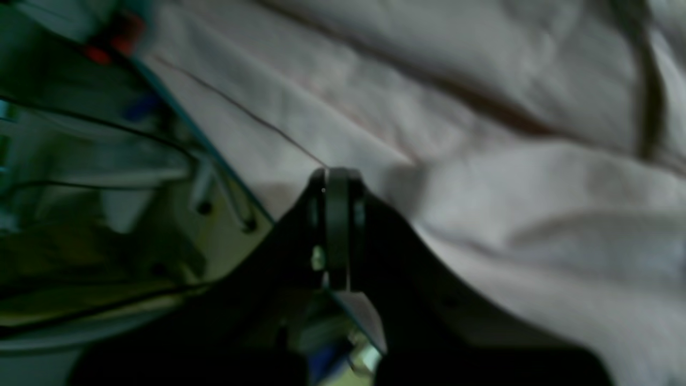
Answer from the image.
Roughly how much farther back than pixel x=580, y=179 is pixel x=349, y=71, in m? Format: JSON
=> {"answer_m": 0.057}
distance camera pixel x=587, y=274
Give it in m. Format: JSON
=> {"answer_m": 0.110}
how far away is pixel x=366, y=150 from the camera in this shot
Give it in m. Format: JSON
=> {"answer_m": 0.157}
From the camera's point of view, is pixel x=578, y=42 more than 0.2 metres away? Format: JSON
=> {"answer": false}
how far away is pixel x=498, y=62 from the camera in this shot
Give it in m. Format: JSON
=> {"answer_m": 0.129}
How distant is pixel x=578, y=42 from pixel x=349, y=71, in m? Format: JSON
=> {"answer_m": 0.106}
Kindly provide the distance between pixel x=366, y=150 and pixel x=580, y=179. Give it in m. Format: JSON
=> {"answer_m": 0.093}
